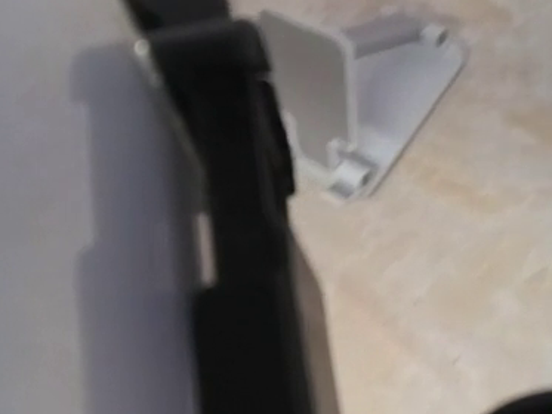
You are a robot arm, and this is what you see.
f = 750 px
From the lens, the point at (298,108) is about 40.1 cm away.
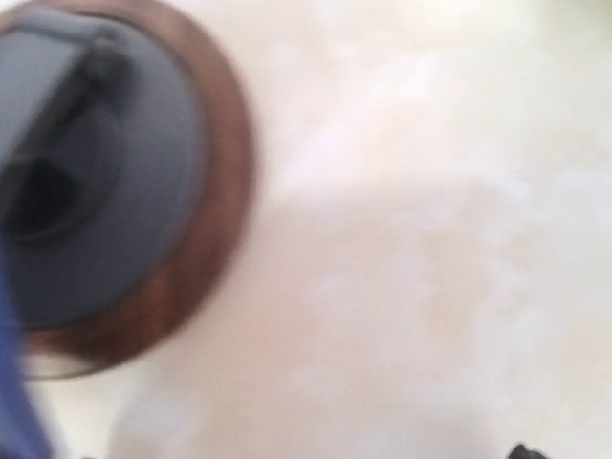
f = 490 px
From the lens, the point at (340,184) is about 10.9 cm away.
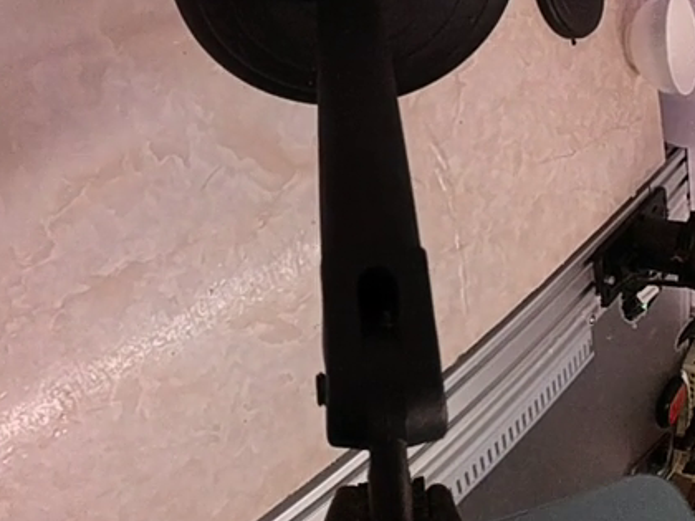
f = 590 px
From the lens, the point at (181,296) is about 30.0 cm away.
